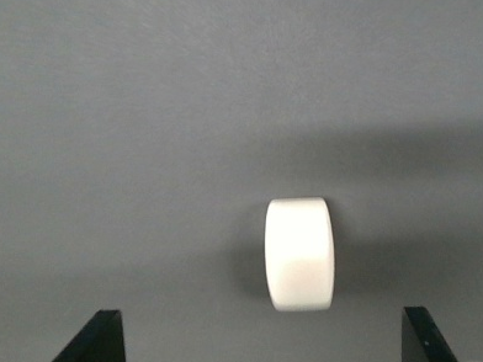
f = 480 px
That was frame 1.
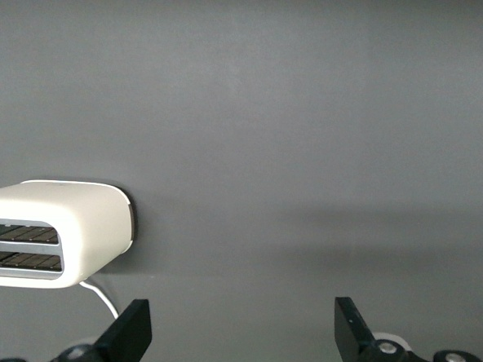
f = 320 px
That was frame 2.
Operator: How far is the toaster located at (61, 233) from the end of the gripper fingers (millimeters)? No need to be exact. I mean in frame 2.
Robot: about 373 millimeters
